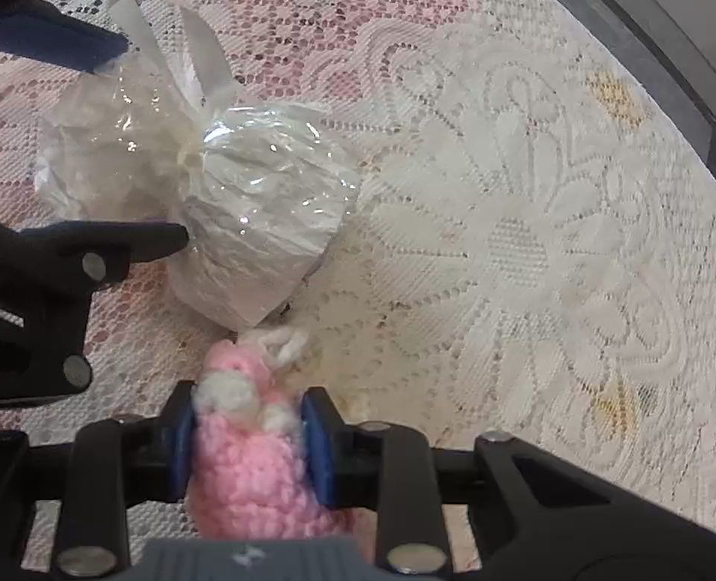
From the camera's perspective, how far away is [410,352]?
0.210m

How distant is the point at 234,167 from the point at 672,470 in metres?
0.259

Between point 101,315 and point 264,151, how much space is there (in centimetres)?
7.8

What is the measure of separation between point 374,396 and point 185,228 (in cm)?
9.3

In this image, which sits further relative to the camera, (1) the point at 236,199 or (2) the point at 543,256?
(2) the point at 543,256

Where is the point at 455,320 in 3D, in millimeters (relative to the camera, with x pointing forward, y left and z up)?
(221, -39, -12)

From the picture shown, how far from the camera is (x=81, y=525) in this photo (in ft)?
0.201

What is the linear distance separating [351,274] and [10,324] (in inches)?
5.13

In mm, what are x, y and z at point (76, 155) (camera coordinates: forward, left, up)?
(152, 85, 41)

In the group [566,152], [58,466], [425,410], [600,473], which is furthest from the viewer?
[566,152]

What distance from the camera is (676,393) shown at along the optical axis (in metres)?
0.263

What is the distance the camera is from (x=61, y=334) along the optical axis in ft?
0.362

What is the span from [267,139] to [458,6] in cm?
17.8

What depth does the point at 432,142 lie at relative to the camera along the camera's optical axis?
0.239 m

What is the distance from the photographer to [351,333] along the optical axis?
20.4 cm

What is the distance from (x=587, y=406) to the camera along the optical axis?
0.777ft

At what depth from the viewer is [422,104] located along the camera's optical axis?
0.795ft

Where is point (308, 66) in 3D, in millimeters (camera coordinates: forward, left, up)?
(225, 19, 95)

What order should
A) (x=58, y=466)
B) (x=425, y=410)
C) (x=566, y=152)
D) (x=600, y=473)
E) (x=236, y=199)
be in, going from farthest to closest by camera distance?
(x=566, y=152)
(x=600, y=473)
(x=425, y=410)
(x=236, y=199)
(x=58, y=466)

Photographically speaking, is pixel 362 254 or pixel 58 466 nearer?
pixel 58 466

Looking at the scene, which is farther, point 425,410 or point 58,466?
point 425,410

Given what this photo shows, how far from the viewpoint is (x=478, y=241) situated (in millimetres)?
234

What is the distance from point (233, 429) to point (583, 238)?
0.208 m
